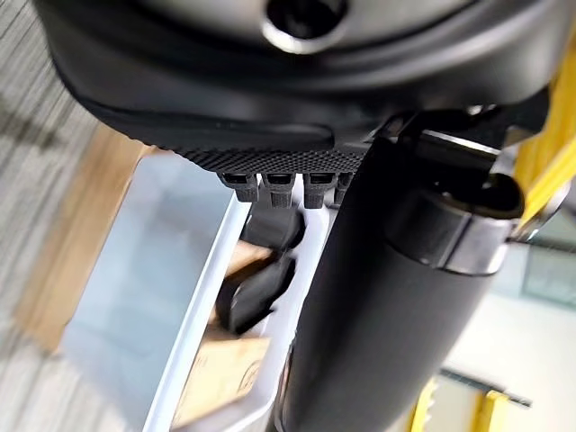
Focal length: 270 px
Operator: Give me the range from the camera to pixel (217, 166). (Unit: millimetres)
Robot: About 102 mm.
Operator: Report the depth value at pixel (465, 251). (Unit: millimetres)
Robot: I'd say 60 mm.
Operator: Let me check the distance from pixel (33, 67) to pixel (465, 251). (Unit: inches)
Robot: The distance is about 29.1 in.
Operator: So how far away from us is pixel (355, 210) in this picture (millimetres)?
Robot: It's about 70 mm away.
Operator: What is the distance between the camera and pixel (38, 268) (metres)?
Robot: That's 0.567 m.
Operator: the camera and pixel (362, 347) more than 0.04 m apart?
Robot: yes
